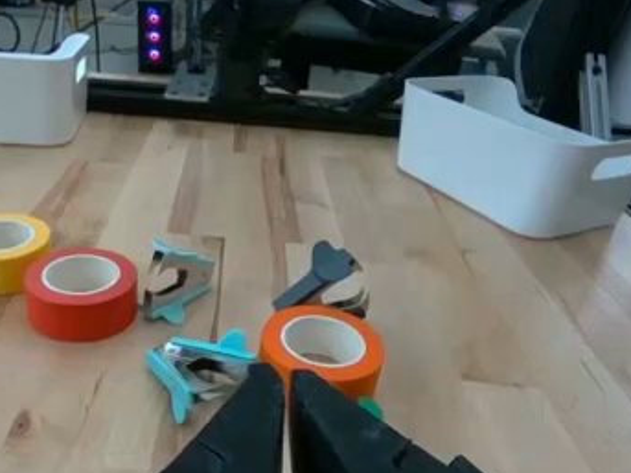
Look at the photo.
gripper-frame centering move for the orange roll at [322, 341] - 1.3 inches to the right, then 2.7 inches down.
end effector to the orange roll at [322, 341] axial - 6.6 inches.
